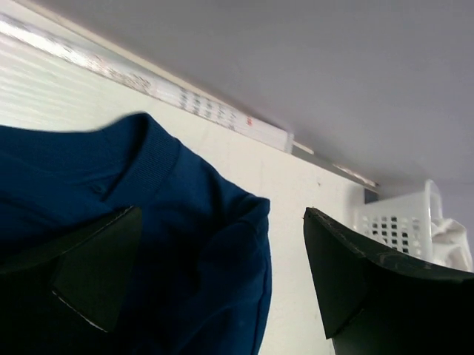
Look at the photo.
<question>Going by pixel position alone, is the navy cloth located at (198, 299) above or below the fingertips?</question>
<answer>below</answer>
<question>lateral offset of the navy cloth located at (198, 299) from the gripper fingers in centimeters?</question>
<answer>1.1 left</answer>
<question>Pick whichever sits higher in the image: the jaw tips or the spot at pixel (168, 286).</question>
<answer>the jaw tips</answer>
